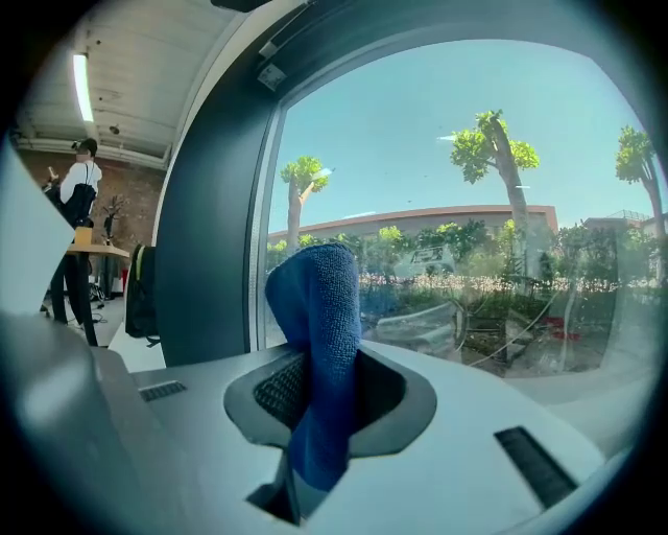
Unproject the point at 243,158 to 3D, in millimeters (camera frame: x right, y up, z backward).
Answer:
(-133, 153, -187)

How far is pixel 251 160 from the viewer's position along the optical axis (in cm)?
19.6

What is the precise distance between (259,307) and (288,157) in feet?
0.792

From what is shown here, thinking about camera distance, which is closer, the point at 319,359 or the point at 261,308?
the point at 319,359

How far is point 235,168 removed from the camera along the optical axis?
7.05 inches

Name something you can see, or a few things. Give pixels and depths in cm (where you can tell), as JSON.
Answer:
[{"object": "person", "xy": [80, 191]}, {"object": "cloth", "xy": [318, 345], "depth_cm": 7.8}, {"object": "glass", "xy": [470, 209]}]

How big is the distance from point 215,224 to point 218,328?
138mm

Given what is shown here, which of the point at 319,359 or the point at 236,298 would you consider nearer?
the point at 319,359

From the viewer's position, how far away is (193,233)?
0.149 meters

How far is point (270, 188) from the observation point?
0.228 meters

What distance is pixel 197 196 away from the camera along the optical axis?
146mm

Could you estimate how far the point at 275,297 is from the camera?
10.7cm

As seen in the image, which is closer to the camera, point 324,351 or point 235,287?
point 324,351

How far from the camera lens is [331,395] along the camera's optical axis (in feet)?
0.238

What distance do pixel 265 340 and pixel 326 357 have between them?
0.630 feet

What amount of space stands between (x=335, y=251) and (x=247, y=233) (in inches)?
6.48

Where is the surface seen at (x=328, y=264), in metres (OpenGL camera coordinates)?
(-0.004, -0.001, -0.095)

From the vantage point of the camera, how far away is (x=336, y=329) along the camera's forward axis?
7.8 centimetres
